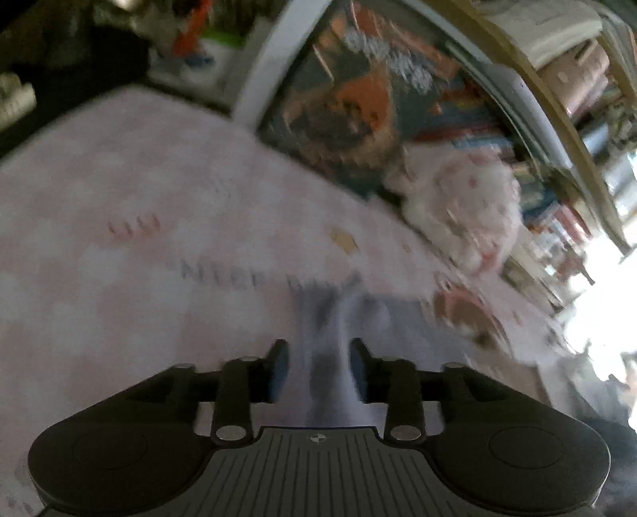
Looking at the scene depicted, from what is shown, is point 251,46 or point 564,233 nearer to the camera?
point 251,46

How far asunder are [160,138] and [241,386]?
0.974 feet

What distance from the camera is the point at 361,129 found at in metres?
0.342

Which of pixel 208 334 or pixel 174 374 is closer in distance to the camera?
pixel 174 374

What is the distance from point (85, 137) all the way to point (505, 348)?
1.969 feet

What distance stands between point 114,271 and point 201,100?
1.120 feet

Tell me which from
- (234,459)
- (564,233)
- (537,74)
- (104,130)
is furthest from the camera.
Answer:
(564,233)

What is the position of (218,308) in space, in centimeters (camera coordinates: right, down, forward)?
(-6.7, 2.3, 19.0)

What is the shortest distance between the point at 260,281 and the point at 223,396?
152 millimetres

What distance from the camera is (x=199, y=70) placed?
352 mm

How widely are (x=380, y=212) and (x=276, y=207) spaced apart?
0.574ft

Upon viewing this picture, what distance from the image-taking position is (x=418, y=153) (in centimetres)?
39.6

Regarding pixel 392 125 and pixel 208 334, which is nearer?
pixel 208 334

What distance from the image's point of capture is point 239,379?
86 millimetres

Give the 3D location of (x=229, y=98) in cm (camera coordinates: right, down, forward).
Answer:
(-14.4, -28.3, 40.1)

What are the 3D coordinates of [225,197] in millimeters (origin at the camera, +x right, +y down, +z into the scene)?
(-88, -71, 261)

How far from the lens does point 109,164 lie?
20.8 cm

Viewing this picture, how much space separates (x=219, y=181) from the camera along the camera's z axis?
27.1 centimetres

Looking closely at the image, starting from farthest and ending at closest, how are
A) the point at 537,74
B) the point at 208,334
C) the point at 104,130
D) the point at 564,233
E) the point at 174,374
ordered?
the point at 564,233
the point at 537,74
the point at 104,130
the point at 208,334
the point at 174,374

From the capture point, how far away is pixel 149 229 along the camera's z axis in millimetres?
196

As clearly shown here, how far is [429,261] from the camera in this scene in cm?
39.7

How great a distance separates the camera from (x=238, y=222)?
9.84 inches

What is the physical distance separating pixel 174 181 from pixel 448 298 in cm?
34.4
